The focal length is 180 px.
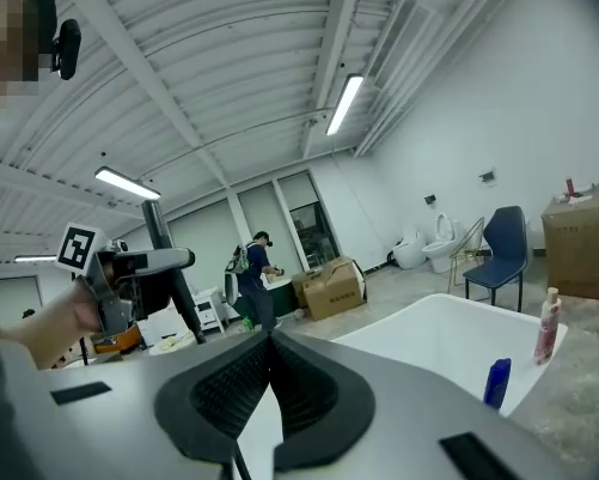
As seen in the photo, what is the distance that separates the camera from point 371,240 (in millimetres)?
3623

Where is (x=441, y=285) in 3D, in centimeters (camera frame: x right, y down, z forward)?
(175.2, 53.2, 192.9)

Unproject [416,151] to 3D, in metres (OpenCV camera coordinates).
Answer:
(1.931, -1.432, 2.600)

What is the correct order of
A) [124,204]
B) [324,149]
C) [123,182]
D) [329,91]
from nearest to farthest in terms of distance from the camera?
[123,182] < [329,91] < [124,204] < [324,149]

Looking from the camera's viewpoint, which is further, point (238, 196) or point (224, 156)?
point (238, 196)

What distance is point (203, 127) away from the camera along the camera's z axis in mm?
1823

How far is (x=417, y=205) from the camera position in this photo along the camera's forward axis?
119.57 inches

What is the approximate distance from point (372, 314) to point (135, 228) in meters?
4.55

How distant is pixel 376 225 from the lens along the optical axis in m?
3.65

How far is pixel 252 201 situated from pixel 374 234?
8.409 ft

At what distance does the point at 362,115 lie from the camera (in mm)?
2746

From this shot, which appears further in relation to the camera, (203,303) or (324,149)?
(324,149)

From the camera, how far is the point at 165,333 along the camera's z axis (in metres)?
2.76

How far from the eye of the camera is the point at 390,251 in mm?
3633

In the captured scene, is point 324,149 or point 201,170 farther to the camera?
point 324,149

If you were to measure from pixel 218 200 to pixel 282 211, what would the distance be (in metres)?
1.33

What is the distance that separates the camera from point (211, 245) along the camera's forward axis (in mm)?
3317

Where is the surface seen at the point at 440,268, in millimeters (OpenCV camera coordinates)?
(1984, 380, 2242)

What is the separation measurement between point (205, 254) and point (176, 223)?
0.95 metres

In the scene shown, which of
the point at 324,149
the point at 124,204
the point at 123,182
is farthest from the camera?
the point at 324,149

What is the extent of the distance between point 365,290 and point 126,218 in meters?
4.55

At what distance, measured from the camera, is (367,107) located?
2546 millimetres

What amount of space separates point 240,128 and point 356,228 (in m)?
2.72
